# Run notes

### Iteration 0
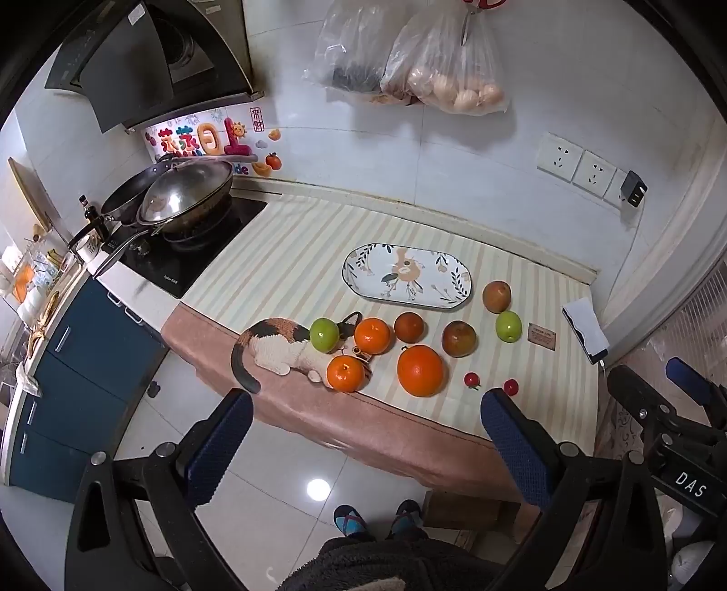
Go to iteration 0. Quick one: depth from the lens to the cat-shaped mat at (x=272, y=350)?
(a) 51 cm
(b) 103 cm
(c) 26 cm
a
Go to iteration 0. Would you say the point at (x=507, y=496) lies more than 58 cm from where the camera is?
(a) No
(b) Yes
a

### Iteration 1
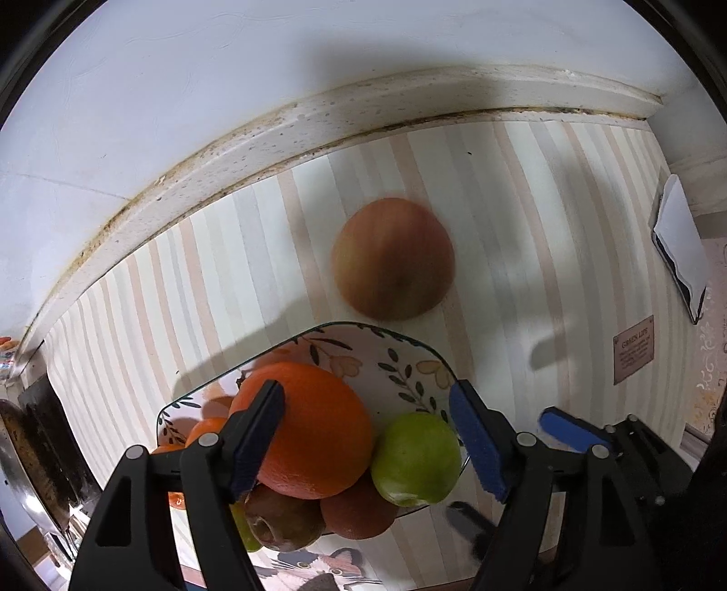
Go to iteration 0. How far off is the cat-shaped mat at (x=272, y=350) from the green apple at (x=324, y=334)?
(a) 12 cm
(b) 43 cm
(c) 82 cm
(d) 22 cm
a
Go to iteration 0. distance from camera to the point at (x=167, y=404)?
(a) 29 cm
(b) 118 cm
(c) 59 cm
b
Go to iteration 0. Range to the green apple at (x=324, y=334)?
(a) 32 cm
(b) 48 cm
b
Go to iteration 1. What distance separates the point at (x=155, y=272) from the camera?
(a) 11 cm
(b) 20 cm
b
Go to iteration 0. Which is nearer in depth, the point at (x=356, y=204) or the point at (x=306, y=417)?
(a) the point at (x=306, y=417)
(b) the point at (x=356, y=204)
a
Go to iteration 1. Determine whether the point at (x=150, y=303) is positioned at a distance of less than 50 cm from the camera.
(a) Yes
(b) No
a
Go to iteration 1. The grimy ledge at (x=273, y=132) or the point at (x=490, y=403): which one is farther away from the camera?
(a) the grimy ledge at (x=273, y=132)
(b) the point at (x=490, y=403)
b
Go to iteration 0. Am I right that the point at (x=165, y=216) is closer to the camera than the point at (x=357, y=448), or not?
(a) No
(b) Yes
a
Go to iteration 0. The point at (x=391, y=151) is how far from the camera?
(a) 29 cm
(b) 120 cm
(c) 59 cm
c
